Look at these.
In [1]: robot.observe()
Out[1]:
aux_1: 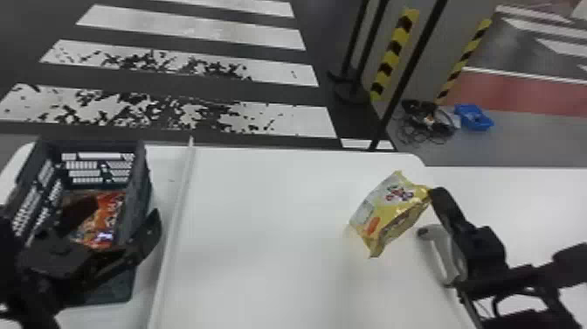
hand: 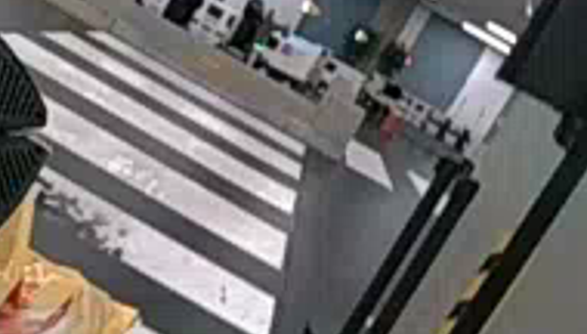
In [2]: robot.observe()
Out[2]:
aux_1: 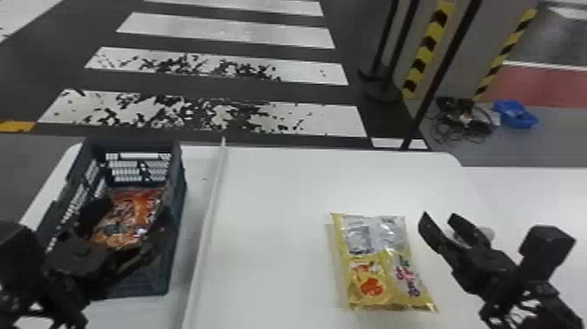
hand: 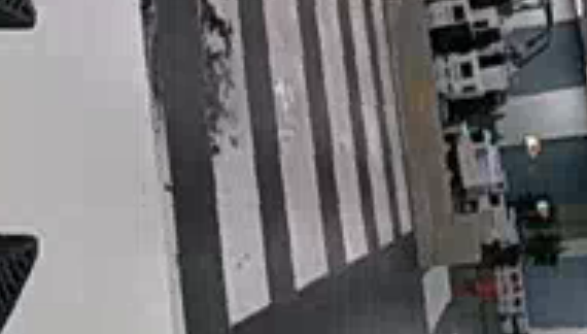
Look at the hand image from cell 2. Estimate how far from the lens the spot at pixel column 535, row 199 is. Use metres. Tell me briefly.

13.35 m, roughly.

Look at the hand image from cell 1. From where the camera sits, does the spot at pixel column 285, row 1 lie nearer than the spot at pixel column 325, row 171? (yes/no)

No.

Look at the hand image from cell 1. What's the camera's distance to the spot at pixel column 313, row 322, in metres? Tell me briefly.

Looks like 2.82 m.

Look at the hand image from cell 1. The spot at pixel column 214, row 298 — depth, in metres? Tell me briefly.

2.57 m, roughly.

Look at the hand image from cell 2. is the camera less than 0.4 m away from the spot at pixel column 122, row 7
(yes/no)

No.

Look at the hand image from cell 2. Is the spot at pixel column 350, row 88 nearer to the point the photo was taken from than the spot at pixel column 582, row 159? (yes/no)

Yes.

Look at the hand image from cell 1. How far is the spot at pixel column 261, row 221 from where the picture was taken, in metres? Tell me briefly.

I'd say 3.68 m.

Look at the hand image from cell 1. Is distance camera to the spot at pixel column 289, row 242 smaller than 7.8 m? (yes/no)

Yes.

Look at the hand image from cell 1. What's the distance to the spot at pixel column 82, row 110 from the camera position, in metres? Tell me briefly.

The spot at pixel column 82, row 110 sits about 3.77 m away.

